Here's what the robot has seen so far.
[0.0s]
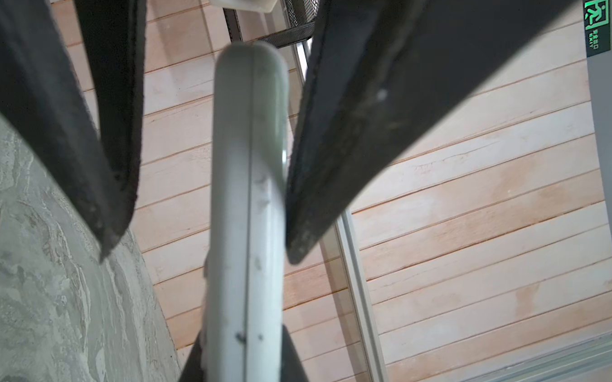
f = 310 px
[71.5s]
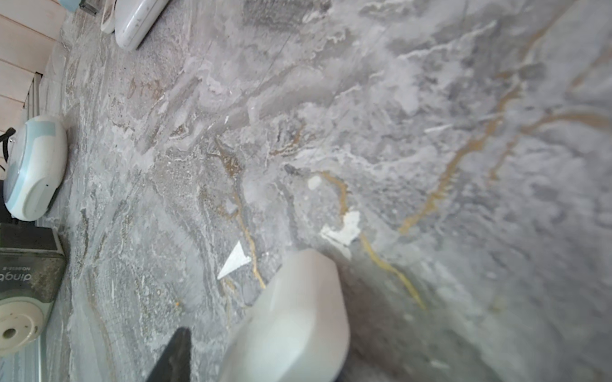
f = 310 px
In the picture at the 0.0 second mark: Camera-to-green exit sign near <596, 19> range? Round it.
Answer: Looks like 0.72 m.
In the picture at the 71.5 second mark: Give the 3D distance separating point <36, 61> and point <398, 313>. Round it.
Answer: Around 0.73 m, point to point.
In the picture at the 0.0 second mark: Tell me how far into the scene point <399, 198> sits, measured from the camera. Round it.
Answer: That's 0.67 m.
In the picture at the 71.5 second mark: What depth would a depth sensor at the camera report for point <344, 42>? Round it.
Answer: Depth: 0.11 m.
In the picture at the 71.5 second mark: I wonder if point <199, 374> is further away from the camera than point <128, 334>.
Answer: no
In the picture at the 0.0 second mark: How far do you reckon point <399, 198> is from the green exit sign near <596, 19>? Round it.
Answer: They're about 0.50 m apart.
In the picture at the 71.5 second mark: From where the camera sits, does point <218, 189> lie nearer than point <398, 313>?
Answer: no
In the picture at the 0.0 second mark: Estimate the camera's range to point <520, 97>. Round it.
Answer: I'd say 0.72 m.
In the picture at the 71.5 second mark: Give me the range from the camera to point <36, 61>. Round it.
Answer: Maybe 0.49 m.
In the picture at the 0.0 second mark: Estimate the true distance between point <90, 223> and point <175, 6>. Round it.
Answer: That's roughly 0.53 m.
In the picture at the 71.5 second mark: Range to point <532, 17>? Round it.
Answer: 0.08 m from the camera.
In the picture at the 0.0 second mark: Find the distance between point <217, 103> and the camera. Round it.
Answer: It's 0.06 m away.
